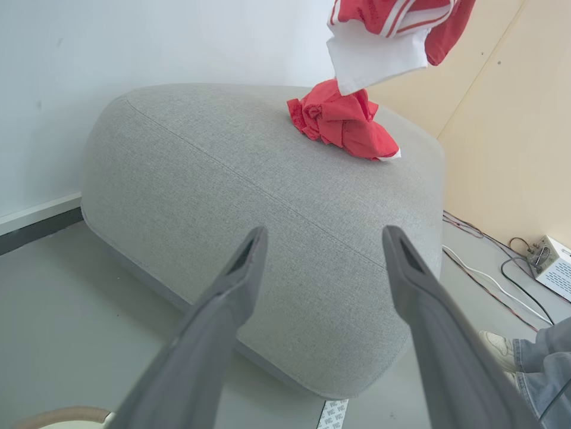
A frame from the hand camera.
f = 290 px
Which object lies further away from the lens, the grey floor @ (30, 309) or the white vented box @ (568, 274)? the white vented box
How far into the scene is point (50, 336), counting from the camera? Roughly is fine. 43 cm
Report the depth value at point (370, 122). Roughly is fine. 43 cm
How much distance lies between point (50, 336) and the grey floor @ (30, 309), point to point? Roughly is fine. 6 cm
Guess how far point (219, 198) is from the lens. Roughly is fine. 36 cm
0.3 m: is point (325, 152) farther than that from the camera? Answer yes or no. yes
